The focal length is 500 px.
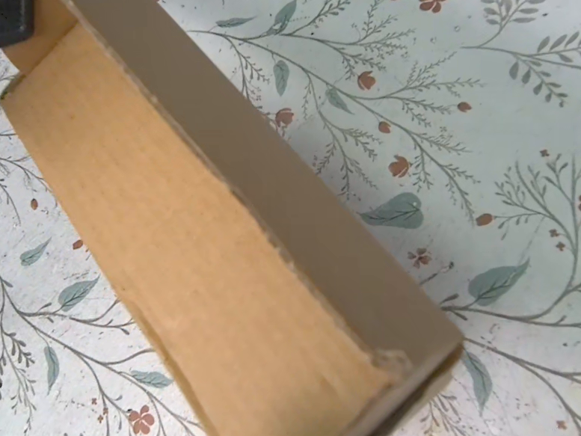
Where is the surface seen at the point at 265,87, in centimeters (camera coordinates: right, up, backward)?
(-1.7, 7.7, -32.2)

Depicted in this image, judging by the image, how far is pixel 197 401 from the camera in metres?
0.12

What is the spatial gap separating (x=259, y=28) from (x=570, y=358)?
0.834 ft

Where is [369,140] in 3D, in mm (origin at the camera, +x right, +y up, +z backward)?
(45, 42, -293)

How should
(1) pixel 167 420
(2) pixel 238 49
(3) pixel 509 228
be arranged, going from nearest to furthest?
(3) pixel 509 228 → (1) pixel 167 420 → (2) pixel 238 49

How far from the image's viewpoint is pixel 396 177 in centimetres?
28.3

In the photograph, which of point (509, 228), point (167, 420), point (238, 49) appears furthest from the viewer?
point (238, 49)

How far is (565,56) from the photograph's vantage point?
0.27m

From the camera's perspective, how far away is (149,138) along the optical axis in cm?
14.5

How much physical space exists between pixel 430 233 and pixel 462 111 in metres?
0.07

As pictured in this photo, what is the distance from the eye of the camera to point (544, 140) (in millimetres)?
266

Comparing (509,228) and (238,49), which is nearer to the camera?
(509,228)

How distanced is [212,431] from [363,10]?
26.8 cm

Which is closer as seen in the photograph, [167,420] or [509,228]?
[509,228]

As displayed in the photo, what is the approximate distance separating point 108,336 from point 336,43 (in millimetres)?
220

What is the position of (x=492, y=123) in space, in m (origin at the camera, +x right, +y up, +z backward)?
(0.109, 0.048, -0.276)

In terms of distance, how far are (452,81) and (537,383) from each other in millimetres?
156

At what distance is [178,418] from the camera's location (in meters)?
0.28

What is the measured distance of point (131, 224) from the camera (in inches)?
5.56

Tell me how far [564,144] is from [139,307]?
23.0 centimetres

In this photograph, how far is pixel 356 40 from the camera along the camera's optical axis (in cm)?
31.2

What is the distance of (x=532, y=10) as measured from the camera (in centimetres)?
28.6
